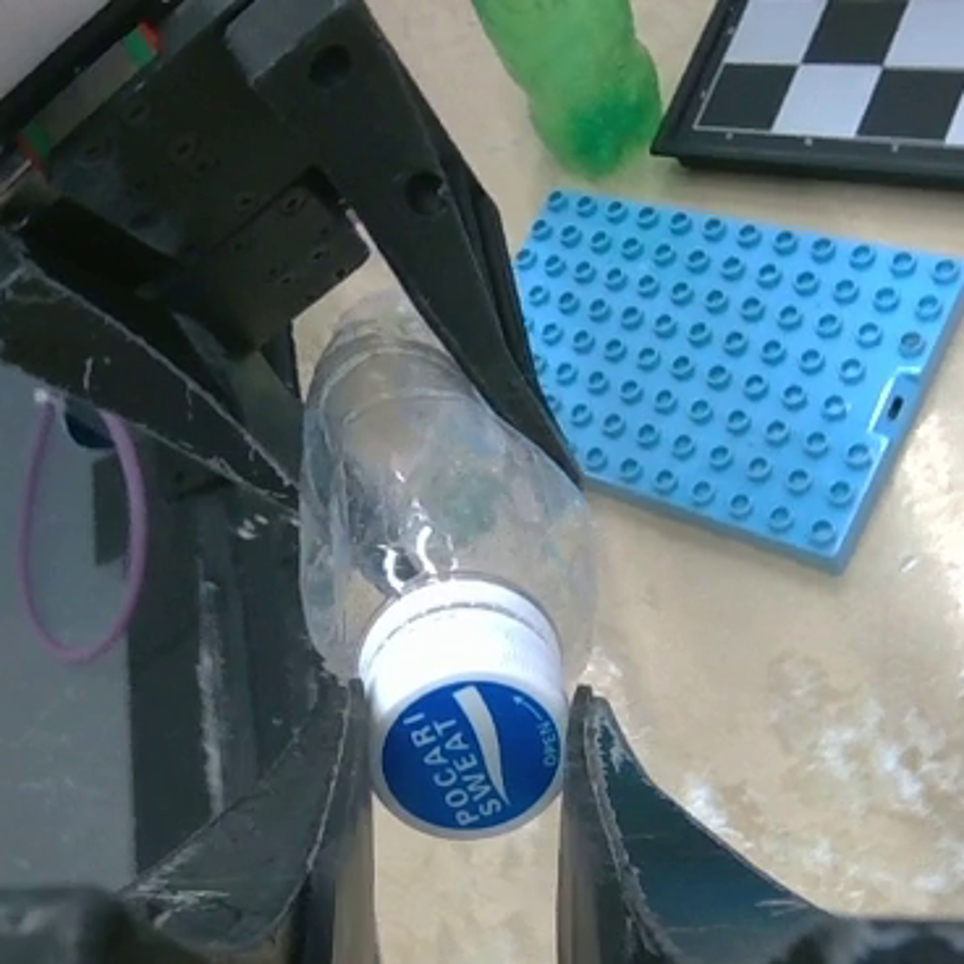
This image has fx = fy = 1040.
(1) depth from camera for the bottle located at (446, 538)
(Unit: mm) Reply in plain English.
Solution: The depth of the bottle located at (446, 538) is 164 millimeters.
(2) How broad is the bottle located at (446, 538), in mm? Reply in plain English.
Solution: The real-world width of the bottle located at (446, 538) is close to 52 millimeters.
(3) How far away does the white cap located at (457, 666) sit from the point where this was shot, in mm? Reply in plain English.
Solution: The z-distance from the camera to the white cap located at (457, 666) is 137 millimeters.
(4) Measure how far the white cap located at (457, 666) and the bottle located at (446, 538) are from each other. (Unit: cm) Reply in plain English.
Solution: The 3D distance between the white cap located at (457, 666) and the bottle located at (446, 538) comes to 3.3 centimeters.
